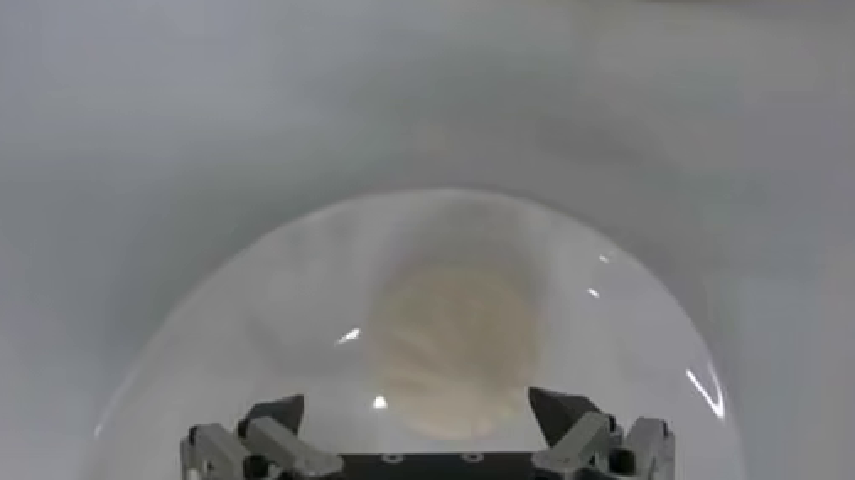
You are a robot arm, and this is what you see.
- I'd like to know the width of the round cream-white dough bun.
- 8.1 cm.
